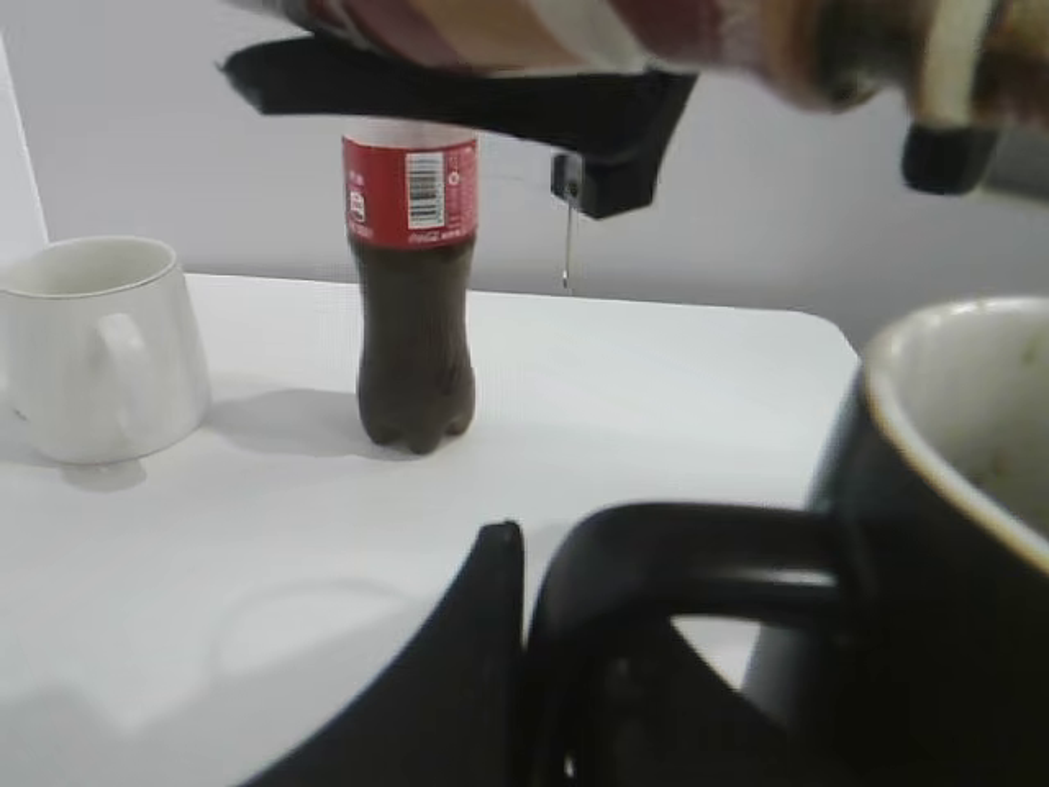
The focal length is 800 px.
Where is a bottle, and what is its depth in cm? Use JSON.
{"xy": [410, 171], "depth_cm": 34.7}
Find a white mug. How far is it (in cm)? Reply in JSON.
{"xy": [107, 369], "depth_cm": 36.7}
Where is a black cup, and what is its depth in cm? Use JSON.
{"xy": [897, 594], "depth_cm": 7.1}
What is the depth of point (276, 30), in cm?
54.7
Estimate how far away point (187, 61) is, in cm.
55.8
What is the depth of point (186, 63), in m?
0.559
